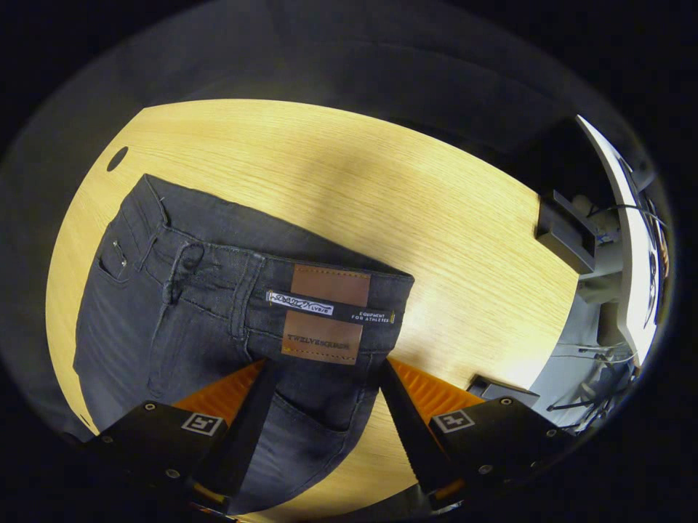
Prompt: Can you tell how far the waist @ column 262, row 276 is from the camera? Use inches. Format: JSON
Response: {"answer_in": 5.8}

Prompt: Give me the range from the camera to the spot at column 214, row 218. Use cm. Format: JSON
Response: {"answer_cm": 16.6}

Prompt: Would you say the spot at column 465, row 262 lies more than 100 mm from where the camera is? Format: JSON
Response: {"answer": true}

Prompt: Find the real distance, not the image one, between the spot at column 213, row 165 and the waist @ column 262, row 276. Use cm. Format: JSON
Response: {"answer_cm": 14.5}

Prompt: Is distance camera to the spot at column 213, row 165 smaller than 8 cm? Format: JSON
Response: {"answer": false}

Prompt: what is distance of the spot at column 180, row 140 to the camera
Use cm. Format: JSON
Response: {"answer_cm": 19.8}

